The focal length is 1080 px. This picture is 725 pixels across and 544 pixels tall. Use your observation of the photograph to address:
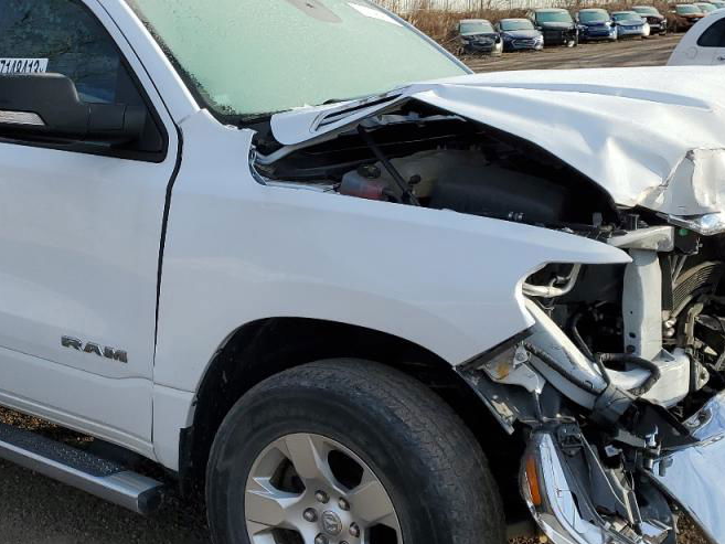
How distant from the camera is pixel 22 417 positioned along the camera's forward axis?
4.80 m

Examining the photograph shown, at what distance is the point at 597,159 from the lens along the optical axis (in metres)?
2.77

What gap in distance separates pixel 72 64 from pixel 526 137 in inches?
63.4

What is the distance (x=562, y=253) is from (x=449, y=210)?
36 centimetres

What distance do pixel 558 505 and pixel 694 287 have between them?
102 centimetres

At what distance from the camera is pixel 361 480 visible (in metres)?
3.01

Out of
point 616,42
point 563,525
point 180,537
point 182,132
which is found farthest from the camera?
point 616,42

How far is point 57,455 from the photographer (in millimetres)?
3471

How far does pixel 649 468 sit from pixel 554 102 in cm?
100

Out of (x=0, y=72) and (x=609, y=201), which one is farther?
(x=0, y=72)

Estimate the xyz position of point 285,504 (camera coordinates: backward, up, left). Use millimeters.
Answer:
(-3025, -659, 219)

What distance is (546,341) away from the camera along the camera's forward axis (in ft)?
8.75

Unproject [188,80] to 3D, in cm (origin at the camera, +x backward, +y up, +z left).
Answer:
(-335, 60, 55)

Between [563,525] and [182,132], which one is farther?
[182,132]

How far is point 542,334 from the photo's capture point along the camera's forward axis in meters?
2.66

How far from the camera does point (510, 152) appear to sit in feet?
10.8

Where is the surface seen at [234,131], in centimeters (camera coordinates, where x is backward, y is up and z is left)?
(-317, 41, 38)

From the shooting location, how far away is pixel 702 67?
408 centimetres

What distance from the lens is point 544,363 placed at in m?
2.73

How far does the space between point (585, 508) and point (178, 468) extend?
125cm

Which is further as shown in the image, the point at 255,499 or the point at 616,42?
the point at 616,42

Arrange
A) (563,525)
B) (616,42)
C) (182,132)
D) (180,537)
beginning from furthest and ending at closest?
(616,42) > (180,537) > (182,132) > (563,525)

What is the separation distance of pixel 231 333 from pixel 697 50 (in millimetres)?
13455
